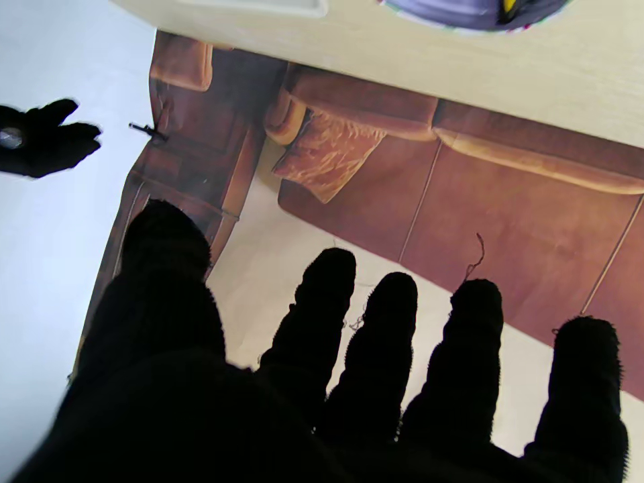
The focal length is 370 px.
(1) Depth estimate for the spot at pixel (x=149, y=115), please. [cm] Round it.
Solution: 101 centimetres
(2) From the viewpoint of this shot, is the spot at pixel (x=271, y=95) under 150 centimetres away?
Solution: yes
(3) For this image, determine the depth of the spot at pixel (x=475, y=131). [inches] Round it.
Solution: 28 inches
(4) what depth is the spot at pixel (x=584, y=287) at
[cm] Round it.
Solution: 60 centimetres
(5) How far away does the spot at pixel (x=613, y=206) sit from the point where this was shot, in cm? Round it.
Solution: 59 centimetres
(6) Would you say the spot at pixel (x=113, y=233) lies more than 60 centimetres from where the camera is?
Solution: yes
